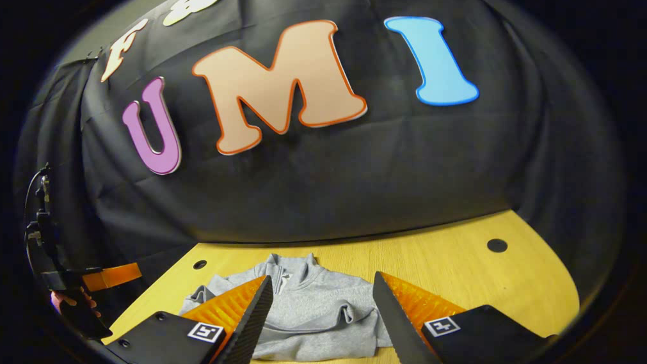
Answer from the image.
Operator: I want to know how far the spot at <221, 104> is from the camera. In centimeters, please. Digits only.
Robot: 42.1
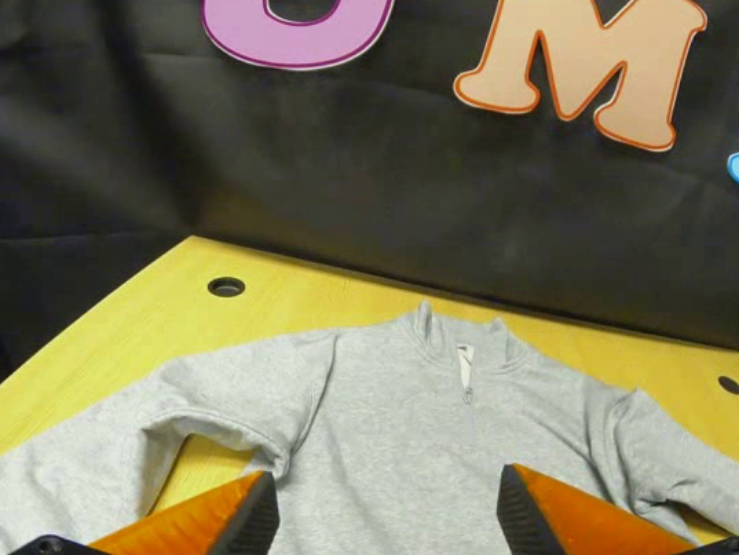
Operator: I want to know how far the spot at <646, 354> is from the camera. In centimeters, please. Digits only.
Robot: 58.6
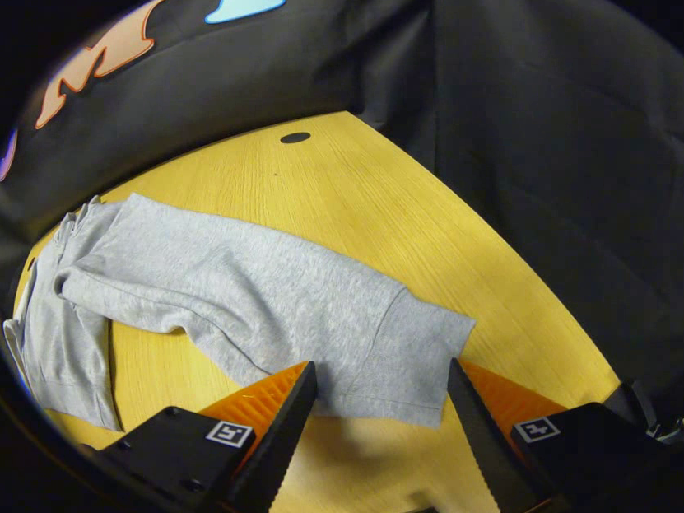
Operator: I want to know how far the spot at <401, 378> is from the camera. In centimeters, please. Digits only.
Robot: 14.1
